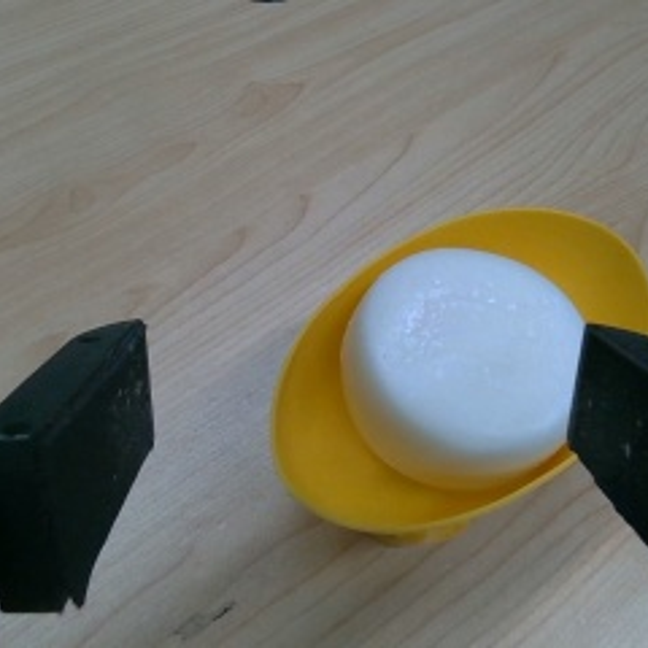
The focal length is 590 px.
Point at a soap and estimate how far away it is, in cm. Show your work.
Location: (463, 341)
Edge pixels: (437, 487), (476, 252)
Apparent size = sqrt((476 - 437)^2 + (487 - 252)^2) = 238 px
True size ≈ 6.5 cm
Depth = focal length * true size / apparent size = 590 * 6.5 / 238 = 16.1 cm
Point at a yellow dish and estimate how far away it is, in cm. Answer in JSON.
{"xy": [341, 481], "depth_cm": 15.6}
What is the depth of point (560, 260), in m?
0.19
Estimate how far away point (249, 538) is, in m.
0.18
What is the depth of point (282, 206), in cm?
25.5
